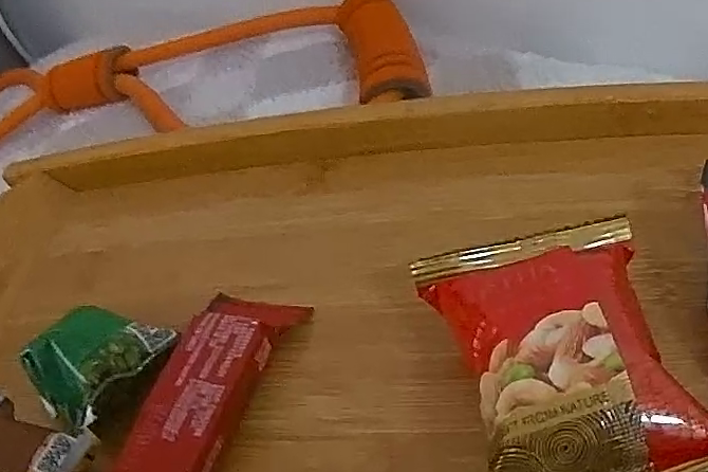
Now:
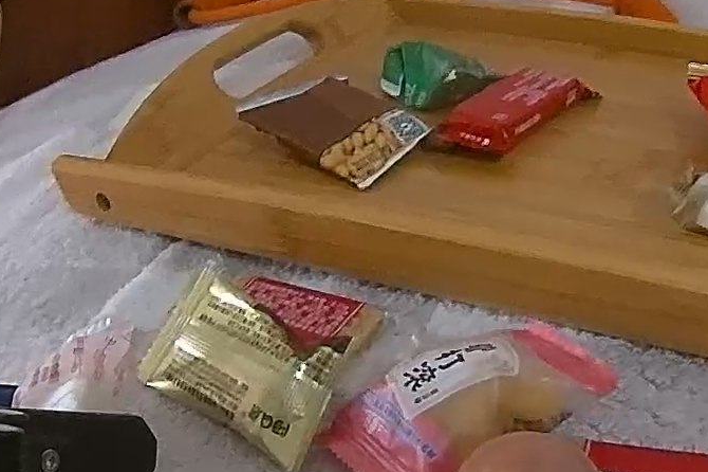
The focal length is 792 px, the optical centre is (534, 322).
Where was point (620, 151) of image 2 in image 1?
[346, 464]
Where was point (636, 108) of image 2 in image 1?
[362, 324]
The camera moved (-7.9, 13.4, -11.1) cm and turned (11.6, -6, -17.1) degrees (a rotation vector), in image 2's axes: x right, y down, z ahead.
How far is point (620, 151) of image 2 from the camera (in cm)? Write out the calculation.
Match in image 1: (346, 464)
Lens distortion: small
Without the rotation = (346, 464) rotated by (-11.6, 6, 17.1) degrees = (365, 578)
Shift in y = 578 − 151 = 427 px
Pixels from centre = 578 − 322 = 256 px
Depth = (focal length × move down − pixels from centre × move ahead) / shift = (792 × 13.4 − 256 × (-11.1)) / 427 = (10612.8 − (-2841.6)) / 427 = 13454.4 / 427 = 31.5 cm
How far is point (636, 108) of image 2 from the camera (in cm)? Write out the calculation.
Match in image 1: (362, 324)
Lens distortion: small
Without the rotation = (362, 324) rotated by (-11.6, 6, 17.1) degrees = (428, 444)
Shift in y = 444 − 108 = 336 px
Pixels from centre = 444 − 322 = 122 px
Depth = (focal length × move down − pixels from centre × move ahead) / shift = (792 × 13.4 − 122 × (-11.1)) / 336 = (10612.8 − (-1354.2)) / 336 = 11967 / 336 = 35.6 cm
